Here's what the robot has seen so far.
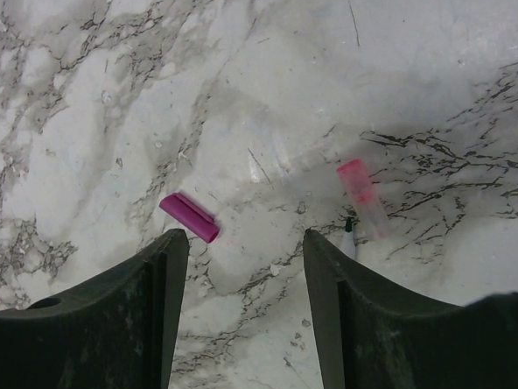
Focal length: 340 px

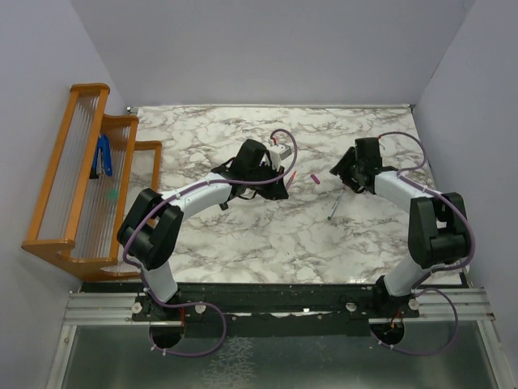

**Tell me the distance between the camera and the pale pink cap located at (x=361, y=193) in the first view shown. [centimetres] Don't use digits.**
seventeen centimetres

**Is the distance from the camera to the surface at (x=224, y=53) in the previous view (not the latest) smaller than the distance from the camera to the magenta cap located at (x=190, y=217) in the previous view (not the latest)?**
yes

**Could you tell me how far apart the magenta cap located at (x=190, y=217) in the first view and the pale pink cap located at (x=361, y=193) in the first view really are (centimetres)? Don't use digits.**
eleven centimetres

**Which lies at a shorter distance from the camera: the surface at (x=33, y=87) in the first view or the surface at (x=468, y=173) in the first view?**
the surface at (x=468, y=173) in the first view

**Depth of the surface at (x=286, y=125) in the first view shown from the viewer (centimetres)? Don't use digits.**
eighteen centimetres

